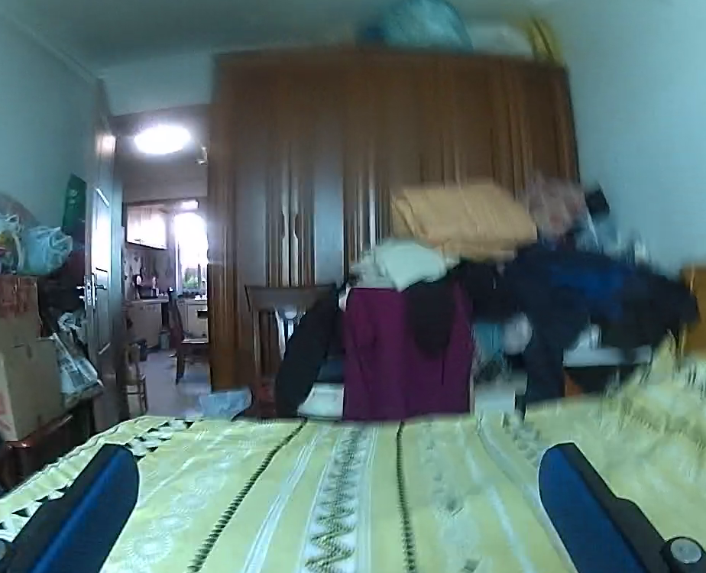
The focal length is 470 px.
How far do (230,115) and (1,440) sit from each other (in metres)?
1.77

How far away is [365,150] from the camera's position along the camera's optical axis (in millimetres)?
2169

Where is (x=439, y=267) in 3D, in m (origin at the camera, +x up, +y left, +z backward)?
(0.071, -0.317, -1.710)

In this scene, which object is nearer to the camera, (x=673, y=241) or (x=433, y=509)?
(x=433, y=509)

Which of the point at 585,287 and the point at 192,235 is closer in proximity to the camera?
the point at 585,287

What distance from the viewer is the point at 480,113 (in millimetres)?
2184

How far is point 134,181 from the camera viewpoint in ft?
15.22

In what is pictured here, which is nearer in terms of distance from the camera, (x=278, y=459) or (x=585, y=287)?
(x=278, y=459)

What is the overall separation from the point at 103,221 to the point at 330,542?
87.54 inches

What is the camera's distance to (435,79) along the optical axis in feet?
7.13

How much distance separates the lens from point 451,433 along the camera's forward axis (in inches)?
50.40

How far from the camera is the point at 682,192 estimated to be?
1422 mm

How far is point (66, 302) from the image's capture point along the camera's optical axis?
1954mm

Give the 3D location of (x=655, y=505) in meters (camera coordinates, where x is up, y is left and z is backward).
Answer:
(-0.401, -0.585, -0.692)

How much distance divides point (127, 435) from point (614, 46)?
2.42 metres

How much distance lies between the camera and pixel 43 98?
6.738 ft

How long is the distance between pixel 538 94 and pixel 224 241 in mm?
1773

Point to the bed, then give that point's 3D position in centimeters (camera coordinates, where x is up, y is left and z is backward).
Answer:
(342,493), at (-41.2, 1.8, -88.2)
